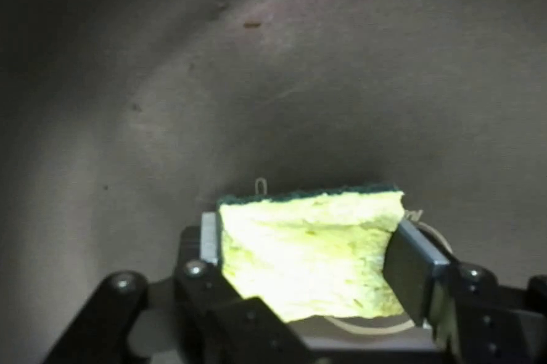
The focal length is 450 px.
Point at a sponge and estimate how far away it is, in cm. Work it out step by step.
Pixel: (313, 259)
Endpoints: (310, 194), (317, 315)
Size in pixels = √((317 − 310)² + (315 − 194)²) = 121 px
Actual size ≈ 4.5 cm
Distance from the camera = focal length × actual size ÷ size in pixels = 450 × 4.5 ÷ 121 = 16.7 cm
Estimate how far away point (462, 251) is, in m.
0.176
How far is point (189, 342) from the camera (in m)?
0.120
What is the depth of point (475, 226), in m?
0.171
